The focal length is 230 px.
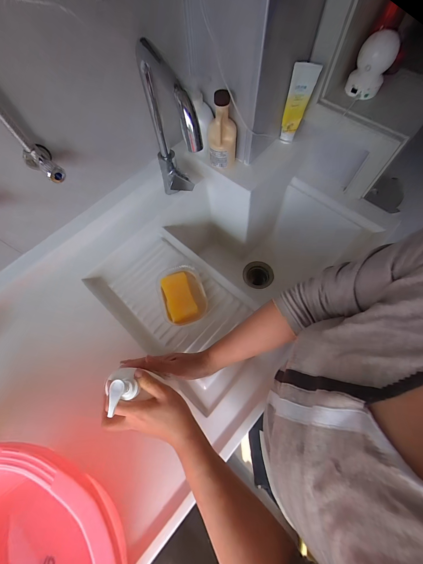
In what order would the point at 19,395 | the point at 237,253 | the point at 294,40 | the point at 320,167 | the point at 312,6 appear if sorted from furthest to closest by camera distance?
1. the point at 237,253
2. the point at 320,167
3. the point at 19,395
4. the point at 294,40
5. the point at 312,6

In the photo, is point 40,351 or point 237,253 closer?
point 40,351

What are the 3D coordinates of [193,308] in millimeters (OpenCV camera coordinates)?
(-38, 56, 504)

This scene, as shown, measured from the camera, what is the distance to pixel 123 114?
679mm

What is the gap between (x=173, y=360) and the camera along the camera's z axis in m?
0.401

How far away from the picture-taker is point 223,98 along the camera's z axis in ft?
1.658

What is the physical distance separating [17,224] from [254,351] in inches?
22.49

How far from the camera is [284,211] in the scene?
76.7 centimetres

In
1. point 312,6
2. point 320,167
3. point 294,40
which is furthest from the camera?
point 320,167

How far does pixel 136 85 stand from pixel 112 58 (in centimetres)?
6.6

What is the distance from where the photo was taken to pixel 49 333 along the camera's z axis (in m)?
0.613

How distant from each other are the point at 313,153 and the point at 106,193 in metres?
0.574

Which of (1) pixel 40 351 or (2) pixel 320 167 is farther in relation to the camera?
(2) pixel 320 167

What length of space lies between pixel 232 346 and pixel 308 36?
0.644 metres

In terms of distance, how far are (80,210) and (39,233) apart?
0.105 meters

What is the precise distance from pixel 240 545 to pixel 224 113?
720 mm

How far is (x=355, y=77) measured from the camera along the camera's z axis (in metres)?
0.566

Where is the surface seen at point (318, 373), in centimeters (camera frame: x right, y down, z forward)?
(12.6, 10.8, 27.5)

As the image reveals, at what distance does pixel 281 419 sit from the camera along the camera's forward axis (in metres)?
0.278

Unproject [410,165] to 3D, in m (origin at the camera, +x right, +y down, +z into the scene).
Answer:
(0.935, -0.547, 1.103)

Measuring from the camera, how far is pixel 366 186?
672mm

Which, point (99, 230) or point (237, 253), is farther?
point (237, 253)

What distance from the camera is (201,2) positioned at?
376 millimetres
